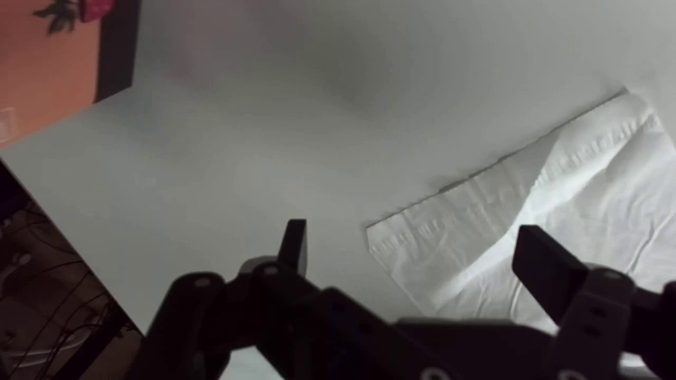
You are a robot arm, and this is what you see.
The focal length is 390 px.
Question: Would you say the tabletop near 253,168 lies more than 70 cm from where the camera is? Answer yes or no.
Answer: No.

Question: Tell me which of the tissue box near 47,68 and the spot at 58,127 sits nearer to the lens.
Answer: tissue box near 47,68

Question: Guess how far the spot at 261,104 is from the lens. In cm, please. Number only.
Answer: 26.7

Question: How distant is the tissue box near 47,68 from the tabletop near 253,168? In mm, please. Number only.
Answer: 138

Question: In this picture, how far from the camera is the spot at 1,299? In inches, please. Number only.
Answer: 83.5

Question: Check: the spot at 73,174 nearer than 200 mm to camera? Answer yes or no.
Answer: No.

